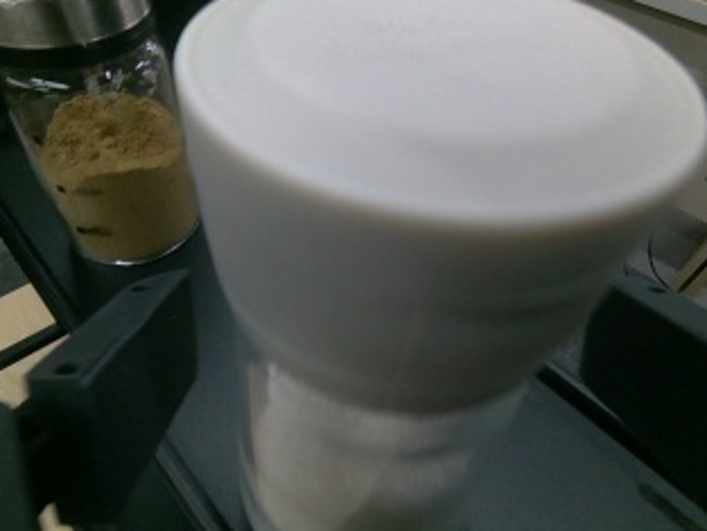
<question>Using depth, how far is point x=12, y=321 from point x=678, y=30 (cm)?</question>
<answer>Roughly 181.5 centimeters.</answer>
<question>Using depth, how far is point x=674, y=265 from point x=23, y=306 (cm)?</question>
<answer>Roughly 185.6 centimeters.</answer>
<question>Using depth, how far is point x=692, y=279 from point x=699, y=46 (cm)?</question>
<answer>Roughly 73.9 centimeters.</answer>
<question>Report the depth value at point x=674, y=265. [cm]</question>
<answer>Roughly 168.4 centimeters from the viewpoint.</answer>
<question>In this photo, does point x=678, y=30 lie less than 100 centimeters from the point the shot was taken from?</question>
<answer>No</answer>
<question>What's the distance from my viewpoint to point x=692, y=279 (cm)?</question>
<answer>Around 167.5 centimeters.</answer>
